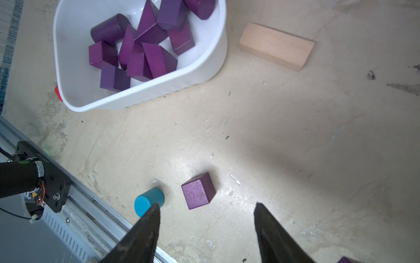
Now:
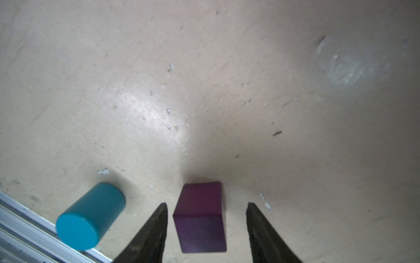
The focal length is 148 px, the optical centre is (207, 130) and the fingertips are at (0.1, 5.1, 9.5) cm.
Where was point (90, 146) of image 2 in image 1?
[147, 168]
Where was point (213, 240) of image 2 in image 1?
[201, 196]
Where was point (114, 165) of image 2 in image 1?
[158, 176]
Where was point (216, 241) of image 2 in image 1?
[202, 197]
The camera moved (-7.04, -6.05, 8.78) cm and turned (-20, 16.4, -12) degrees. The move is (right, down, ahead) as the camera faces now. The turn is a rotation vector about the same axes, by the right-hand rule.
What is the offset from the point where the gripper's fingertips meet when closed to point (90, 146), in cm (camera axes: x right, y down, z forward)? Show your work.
Match in image 1: (147, 168)
Lens distortion: small
Without the rotation = (147, 168) rotated by (20, -16.4, 12) degrees = (88, 97)
Parallax in y = 97 - 146 = -49 px
Pixels from centre = 97 - 130 = -33 px
Depth = (focal length * move down - pixels from centre * move ahead) / parallax = (148 * (-6.05) - (-33) * 8.78) / (-49) = (-895.4 - (-289.74)) / (-49) = -605.66 / (-49) = 12.4 cm
Right of the camera ≈ -9.9 cm
Down from the camera ≈ 1.2 cm
From the fingertips = (right, down, depth) - fingertips = (-9.9, 1.2, 12.4) - (0.1, 5.1, 9.5) = (-10.0, -3.9, 2.9) cm
Between the fingers? no
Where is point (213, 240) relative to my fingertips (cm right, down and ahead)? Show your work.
Match in image 1: (201, 196)
Lens distortion: small
Without the rotation = (201, 196) rotated by (20, -16.4, 12) degrees = (151, 136)
Parallax in y = 136 - 240 = -104 px
Pixels from centre = 136 - 130 = 6 px
Depth = (focal length * move down - pixels from centre * move ahead) / parallax = (148 * (-6.05) - 6 * 8.78) / (-104) = (-895.4 - 52.68) / (-104) = -948.08 / (-104) = 9.1 cm
Right of the camera ≈ 0.3 cm
Down from the camera ≈ 6.3 cm
From the fingertips = (right, down, depth) - fingertips = (0.3, 6.3, 9.1) - (0.1, 5.1, 9.5) = (0.2, 1.2, -0.4) cm
Between the fingers? yes
